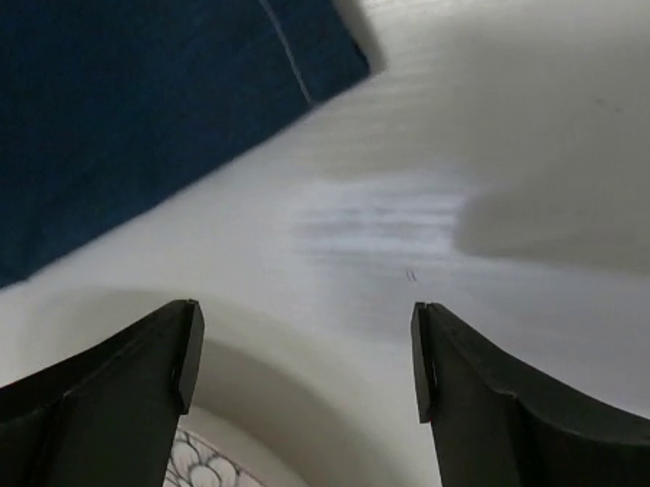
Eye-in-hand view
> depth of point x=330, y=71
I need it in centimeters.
Approximately 15.0 cm.
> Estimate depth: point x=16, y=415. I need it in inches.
2.9 in.
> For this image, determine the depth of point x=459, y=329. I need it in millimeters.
121 mm, roughly.
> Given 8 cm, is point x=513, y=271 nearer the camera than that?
no
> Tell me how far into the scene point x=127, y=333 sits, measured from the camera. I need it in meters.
About 0.117 m from the camera.
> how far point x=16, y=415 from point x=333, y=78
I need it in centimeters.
Looks like 11.0 cm.
